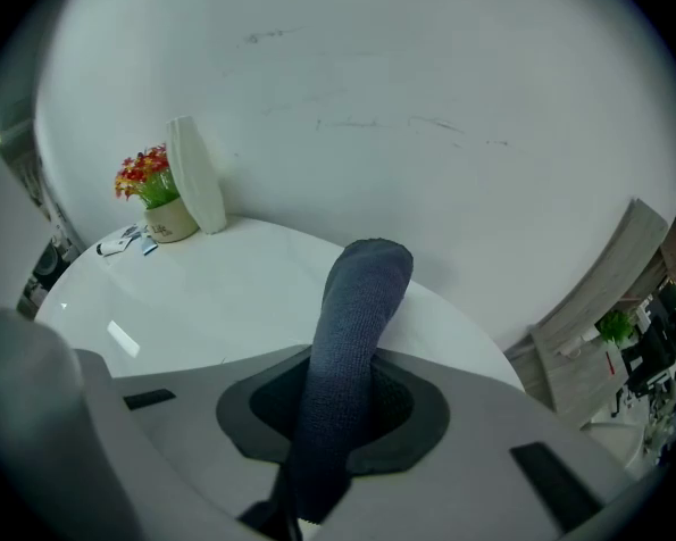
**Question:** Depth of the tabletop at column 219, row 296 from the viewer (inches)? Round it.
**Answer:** The tabletop at column 219, row 296 sits about 7 in away.

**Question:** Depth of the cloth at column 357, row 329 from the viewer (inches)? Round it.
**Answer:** The cloth at column 357, row 329 sits about 3 in away.

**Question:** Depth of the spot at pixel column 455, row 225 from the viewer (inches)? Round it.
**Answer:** The spot at pixel column 455, row 225 sits about 10 in away.

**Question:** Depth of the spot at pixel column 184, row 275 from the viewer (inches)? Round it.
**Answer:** The spot at pixel column 184, row 275 sits about 8 in away.

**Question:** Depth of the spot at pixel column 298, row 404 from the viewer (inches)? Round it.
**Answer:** The spot at pixel column 298, row 404 sits about 3 in away.

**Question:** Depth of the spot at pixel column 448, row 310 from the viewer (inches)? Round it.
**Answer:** The spot at pixel column 448, row 310 sits about 7 in away.

